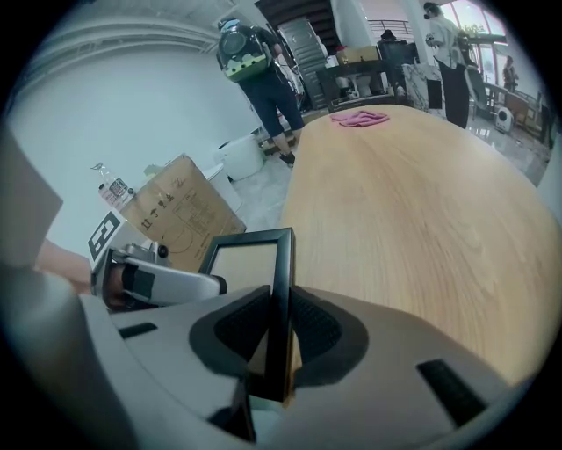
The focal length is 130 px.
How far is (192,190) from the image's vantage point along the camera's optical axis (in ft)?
1.95

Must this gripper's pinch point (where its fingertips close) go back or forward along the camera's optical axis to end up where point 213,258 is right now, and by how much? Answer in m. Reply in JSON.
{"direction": "forward", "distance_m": 0.037}

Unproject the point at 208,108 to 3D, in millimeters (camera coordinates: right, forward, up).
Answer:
(-1110, 1526, 1781)

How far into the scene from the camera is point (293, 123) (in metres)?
1.05

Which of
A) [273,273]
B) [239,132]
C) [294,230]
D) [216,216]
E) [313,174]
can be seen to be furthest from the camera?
[239,132]

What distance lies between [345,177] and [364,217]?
0.279ft

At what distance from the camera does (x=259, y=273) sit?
12.5cm

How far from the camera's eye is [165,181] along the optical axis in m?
0.48

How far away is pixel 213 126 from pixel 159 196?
1873 mm

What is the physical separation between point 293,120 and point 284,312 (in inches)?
54.22

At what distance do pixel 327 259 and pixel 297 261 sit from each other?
1.17 inches

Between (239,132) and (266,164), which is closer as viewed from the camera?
(266,164)

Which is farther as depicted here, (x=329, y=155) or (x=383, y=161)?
(x=329, y=155)

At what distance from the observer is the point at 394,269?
0.279 feet

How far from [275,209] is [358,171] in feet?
2.68

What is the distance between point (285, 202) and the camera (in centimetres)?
20.3

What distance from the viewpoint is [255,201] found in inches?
47.35

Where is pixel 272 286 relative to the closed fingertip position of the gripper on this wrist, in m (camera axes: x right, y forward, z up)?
(0.000, 0.009, -0.006)

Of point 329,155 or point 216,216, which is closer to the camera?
point 329,155

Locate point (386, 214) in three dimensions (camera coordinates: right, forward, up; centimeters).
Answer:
(11.3, 11.7, 0.8)

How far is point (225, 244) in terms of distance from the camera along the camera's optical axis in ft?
0.49

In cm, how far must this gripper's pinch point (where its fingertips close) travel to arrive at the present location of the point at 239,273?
4.3

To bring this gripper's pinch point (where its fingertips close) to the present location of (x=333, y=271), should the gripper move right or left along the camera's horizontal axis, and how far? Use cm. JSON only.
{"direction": "right", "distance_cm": 5.4}

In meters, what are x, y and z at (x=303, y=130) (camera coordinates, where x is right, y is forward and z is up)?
(0.097, 0.477, 0.381)

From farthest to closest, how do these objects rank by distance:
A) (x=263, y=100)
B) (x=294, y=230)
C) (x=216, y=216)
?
(x=263, y=100), (x=216, y=216), (x=294, y=230)

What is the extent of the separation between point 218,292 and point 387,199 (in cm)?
19.6

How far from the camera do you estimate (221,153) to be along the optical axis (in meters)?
1.50
